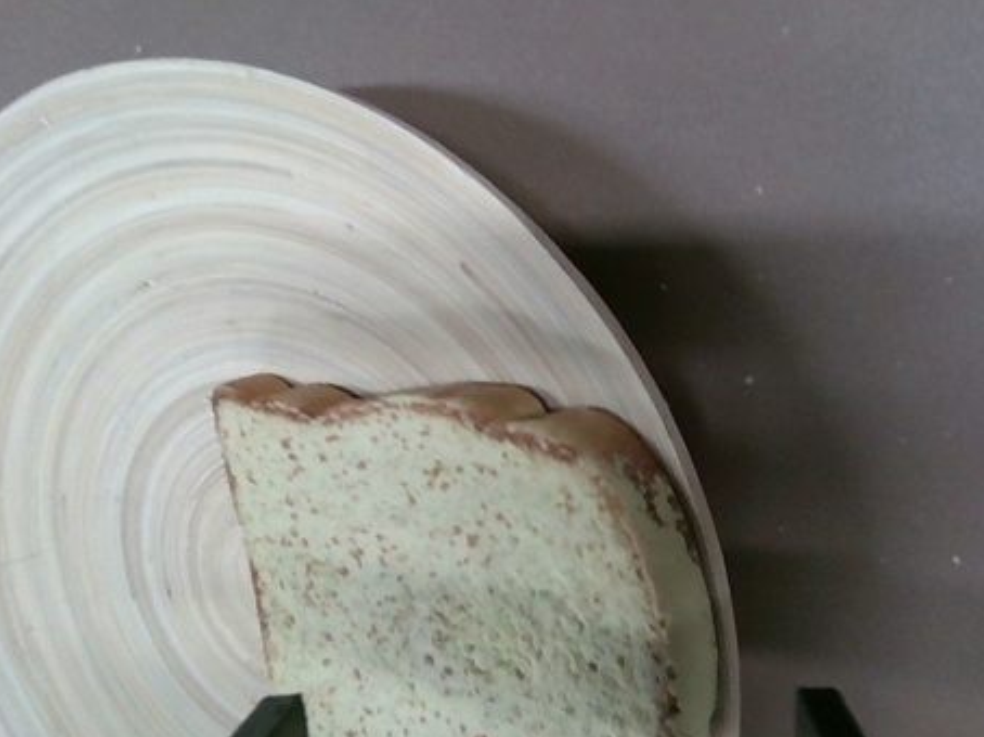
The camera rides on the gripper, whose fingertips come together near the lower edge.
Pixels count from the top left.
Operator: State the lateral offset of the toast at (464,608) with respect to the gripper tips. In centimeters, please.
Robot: Left by 2.4 cm.
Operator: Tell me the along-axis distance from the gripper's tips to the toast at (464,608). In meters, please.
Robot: 0.045 m.
